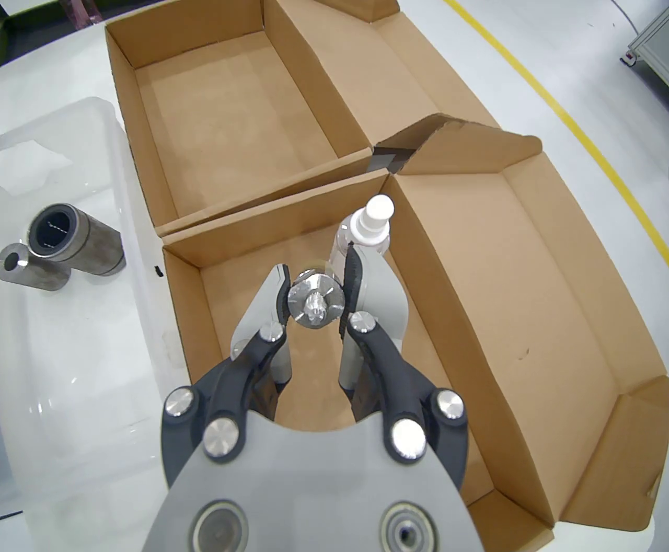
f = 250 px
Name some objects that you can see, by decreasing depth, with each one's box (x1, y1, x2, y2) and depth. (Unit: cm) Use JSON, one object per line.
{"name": "open cardboard box", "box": [107, 0, 495, 236], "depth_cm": 32.4}
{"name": "open cardboard box", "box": [164, 115, 669, 552], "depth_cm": 22.7}
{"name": "metal cylinder", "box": [28, 203, 125, 276], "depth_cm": 22.6}
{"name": "white spray bottle", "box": [330, 194, 394, 283], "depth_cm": 14.7}

